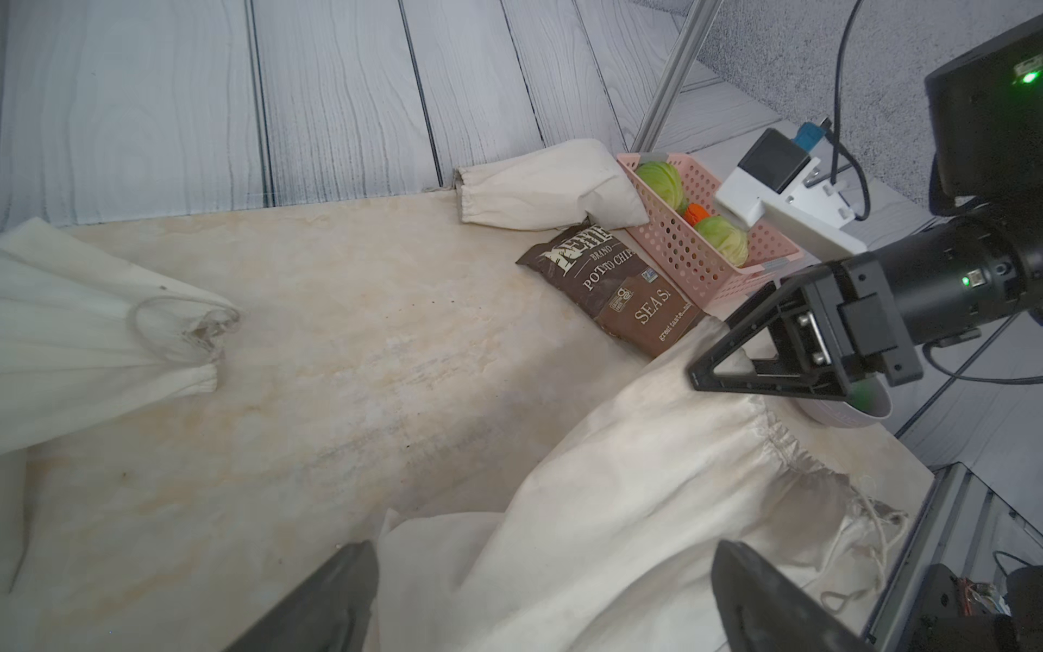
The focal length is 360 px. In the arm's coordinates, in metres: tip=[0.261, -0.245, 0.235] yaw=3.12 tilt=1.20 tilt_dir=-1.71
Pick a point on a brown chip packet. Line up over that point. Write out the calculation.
Brown chip packet: pixel (584, 261)
Going straight down, the gripper lands at: (447, 632)
Offset right in the image ≈ 0.122 m
Offset up in the image ≈ 0.372 m
Image right, in the arm's axes = (cos(yaw), sin(yaw)) = (cos(3.12), sin(3.12)) = (-1.000, 0.022)
Image up, in the arm's axes = (-sin(yaw), cos(yaw)) = (-0.022, -1.000)
Move = offset right × image right + offset up × image up = 0.122 × (-1.000, 0.022) + 0.372 × (-0.022, -1.000) = (-0.130, -0.369) m
Target = tip + move = (0.261, -0.245) + (-0.130, -0.369) = (0.131, -0.614) m
Distance to move = √((-0.130)² + (-0.369)²) = 0.391 m
Lined up to begin with (within 0.02 m)? 0.391 ≥ 0.02, so no
